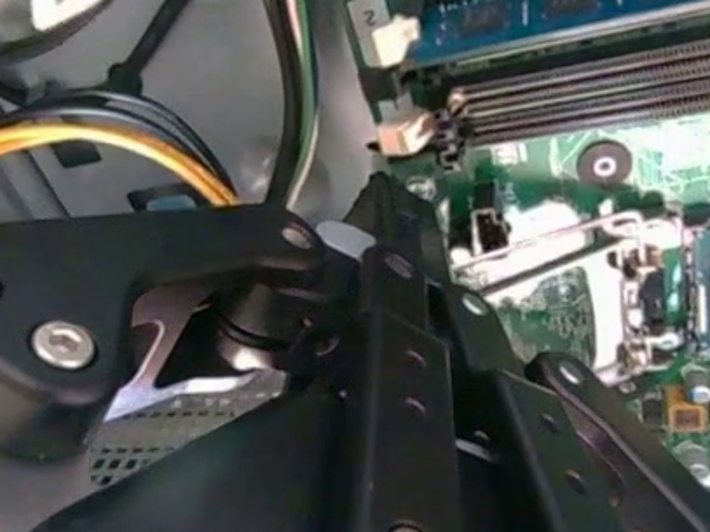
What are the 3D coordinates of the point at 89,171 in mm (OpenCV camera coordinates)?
(-79, -28, 203)

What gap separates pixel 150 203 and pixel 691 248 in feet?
0.48

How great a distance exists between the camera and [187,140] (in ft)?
0.46

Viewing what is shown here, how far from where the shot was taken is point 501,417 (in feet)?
0.32

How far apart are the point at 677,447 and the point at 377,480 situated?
176 millimetres

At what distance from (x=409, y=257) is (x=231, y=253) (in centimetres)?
4.3

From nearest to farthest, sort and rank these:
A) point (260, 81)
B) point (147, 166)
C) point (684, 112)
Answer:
1. point (684, 112)
2. point (260, 81)
3. point (147, 166)

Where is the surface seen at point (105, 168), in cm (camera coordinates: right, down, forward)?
(-7.3, -2.9, 20.1)

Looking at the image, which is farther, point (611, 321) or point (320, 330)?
point (611, 321)

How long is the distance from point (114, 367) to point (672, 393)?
17.0 cm

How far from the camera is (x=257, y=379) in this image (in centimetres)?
11.6

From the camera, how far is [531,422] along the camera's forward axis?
94 millimetres

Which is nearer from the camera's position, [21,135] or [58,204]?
[21,135]

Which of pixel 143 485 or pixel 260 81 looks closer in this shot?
pixel 143 485

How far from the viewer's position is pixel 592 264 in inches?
6.59

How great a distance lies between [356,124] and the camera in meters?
0.17

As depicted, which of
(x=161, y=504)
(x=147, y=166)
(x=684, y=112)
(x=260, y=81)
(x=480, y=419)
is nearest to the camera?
(x=161, y=504)

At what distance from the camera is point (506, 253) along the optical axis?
6.72 inches

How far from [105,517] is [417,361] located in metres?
0.05

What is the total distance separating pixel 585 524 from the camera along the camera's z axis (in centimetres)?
8.0

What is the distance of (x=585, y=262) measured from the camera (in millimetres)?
163

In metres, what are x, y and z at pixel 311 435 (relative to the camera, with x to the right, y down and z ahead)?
(-0.005, 0.020, 0.083)

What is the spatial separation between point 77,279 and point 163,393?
2.7 cm
